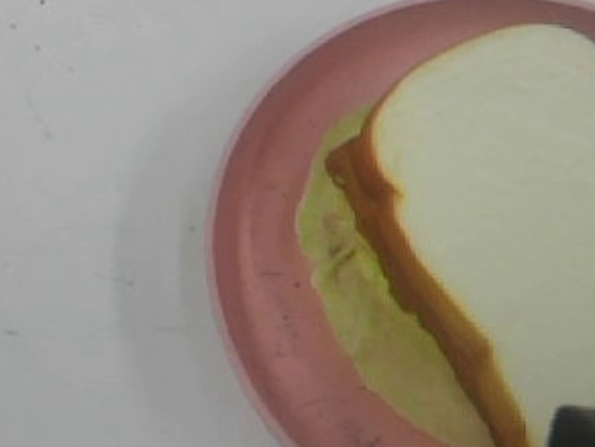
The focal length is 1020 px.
Estimate how far from the lens the white-bread sandwich at (581, 237) is. (in inches) The camera's distance to the white-bread sandwich at (581, 237) comes out to 12.4 inches.
The pink plate at (257, 280) — depth? (in inches) The pink plate at (257, 280) has a depth from the camera of 13.9 inches.
Nearer to camera: point (437, 29), or point (445, 160)? From the camera's viewpoint, the closer of point (437, 29) and point (445, 160) is point (445, 160).
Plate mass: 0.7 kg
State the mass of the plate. The plate has a mass of 0.7 kg.
how far is it the lettuce at (343, 250) to point (155, 86)
(in inches) The real-world distance between the lettuce at (343, 250) and point (155, 86) is approximately 4.3 inches.
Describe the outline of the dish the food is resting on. Round, with a curved rim
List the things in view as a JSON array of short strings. ["plate", "slice of white bread", "brown layer under the bread", "yellow-green layer", "pale surface", "dark object at the lower right edge"]
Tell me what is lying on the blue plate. The plate is pink; it holds a sandwich.
